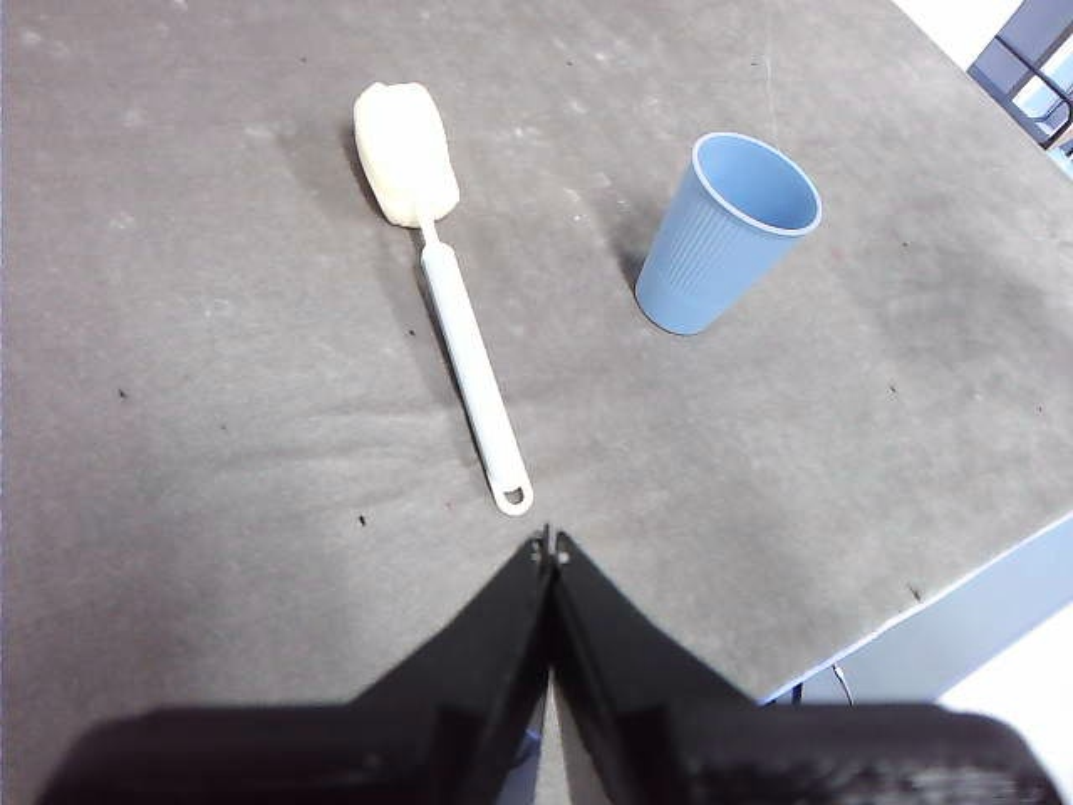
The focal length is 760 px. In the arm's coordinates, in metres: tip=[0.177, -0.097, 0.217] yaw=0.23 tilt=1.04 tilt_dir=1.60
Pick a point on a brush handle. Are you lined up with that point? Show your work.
Brush handle: pixel (508, 478)
Spot straight below the gripper: (375, 793)
Offset right in the picture: about 0.046 m
Offset up in the picture: about 0.143 m
Picture right, in the arm's axes = (cos(yaw), sin(yaw)) = (cos(0.23), sin(0.23)) = (0.974, 0.228)
Picture up, in the arm's axes = (-sin(yaw), cos(yaw)) = (-0.228, 0.974)
Move = offset right * picture right + offset up * picture up = 0.046 * (0.974, 0.228) + 0.143 * (-0.228, 0.974) = (0.012, 0.150) m
New position = tip + move = (0.177, -0.097) + (0.012, 0.150) = (0.189, 0.053) m
Length of the move = sqrt(0.012^2 + 0.150^2) = 0.150 m
Lined up (within 0.02 m)? 0.150 >= 0.02, so no
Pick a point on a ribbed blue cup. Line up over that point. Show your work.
Ribbed blue cup: pixel (746, 218)
Spot straight below the gripper: (375, 793)
Offset right in the picture: about 0.149 m
Offset up in the picture: about 0.270 m
Picture right, in the arm's axes = (cos(yaw), sin(yaw)) = (cos(0.23), sin(0.23)) = (0.974, 0.228)
Picture up, in the arm's axes = (-sin(yaw), cos(yaw)) = (-0.228, 0.974)
Move = offset right * picture right + offset up * picture up = 0.149 * (0.974, 0.228) + 0.270 * (-0.228, 0.974) = (0.084, 0.297) m
New position = tip + move = (0.177, -0.097) + (0.084, 0.297) = (0.261, 0.200) m
Length of the move = sqrt(0.084^2 + 0.297^2) = 0.309 m
Lined up before the move (within 0.02 m)? 0.309 >= 0.02, so no
